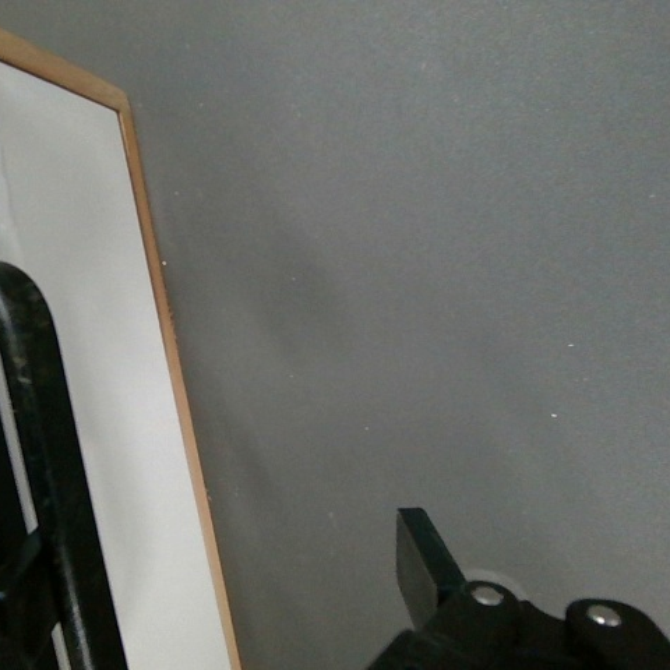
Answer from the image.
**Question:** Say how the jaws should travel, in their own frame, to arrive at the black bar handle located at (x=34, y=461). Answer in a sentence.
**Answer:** The move that takes the tool tip to the black bar handle located at (x=34, y=461), in its own frame, is 0.041 m to the left, 0.041 m up and 0.045 m back.

